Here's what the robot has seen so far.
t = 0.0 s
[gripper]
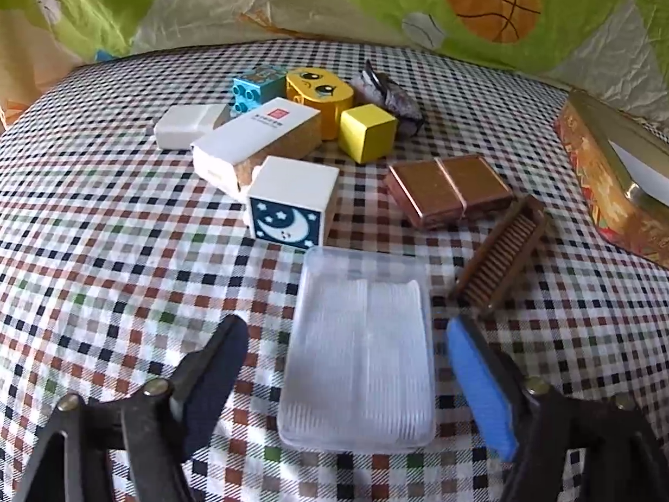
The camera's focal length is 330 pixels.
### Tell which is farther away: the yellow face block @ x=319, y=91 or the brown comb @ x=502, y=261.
the yellow face block

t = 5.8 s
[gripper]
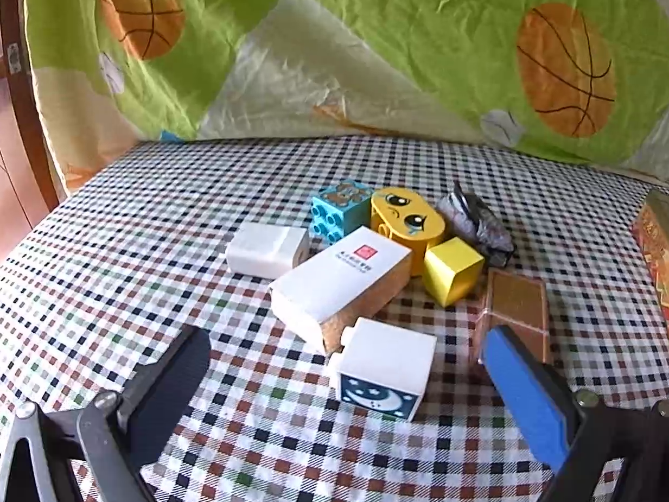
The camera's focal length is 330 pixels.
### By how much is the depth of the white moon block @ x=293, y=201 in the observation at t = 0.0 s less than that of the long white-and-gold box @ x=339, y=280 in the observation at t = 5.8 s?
0.033 meters

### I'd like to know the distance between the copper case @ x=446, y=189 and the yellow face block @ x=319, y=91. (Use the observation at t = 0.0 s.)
approximately 0.109 meters

